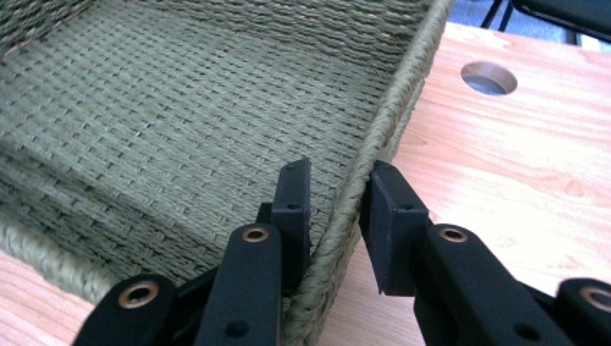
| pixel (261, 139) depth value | 24 centimeters. |
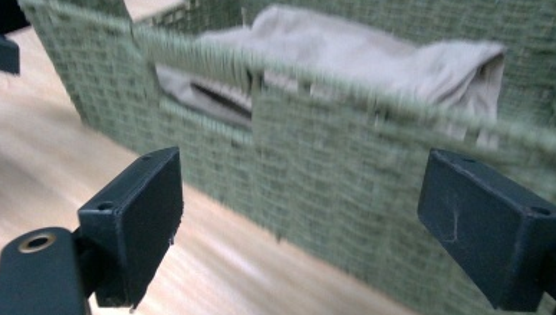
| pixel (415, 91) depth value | 23 centimeters. |
